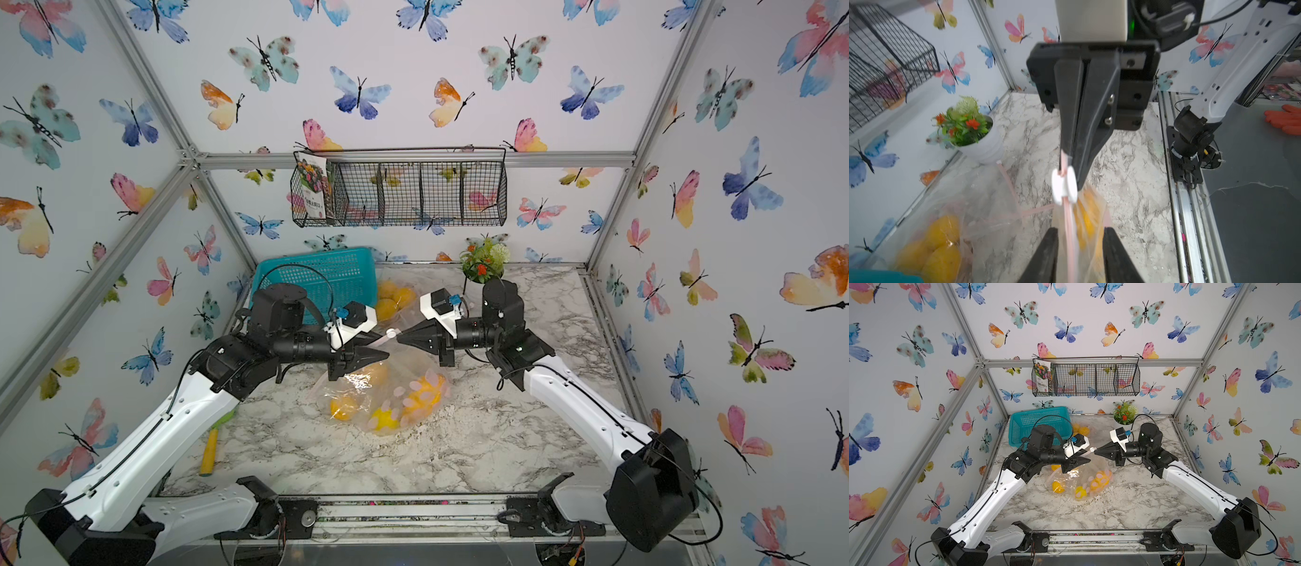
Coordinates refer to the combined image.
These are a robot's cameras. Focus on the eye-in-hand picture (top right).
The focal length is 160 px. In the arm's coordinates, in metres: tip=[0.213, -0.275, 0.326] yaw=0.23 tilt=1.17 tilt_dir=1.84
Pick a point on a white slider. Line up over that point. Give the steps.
White slider: at (1064, 186)
Where the gripper would land: (1091, 271)
Gap right in the picture ≈ -0.004 m
Gap up in the picture ≈ 0.016 m
Picture right, in the arm's axes = (cos(yaw), sin(yaw)) = (cos(0.23), sin(0.23)) = (0.974, 0.228)
Picture up, in the arm's axes = (-sin(yaw), cos(yaw)) = (-0.228, 0.974)
Move = gap right · picture right + gap up · picture up = -0.004 · (0.974, 0.228) + 0.016 · (-0.228, 0.974) = (-0.008, 0.015) m
Goal = tip + move = (0.213, -0.275) + (-0.008, 0.015) = (0.205, -0.260) m
Distance to move = √((-0.008)² + 0.015²) = 0.017 m
Lined up before moving (within 0.02 m)? 0.017 < 0.02, so yes
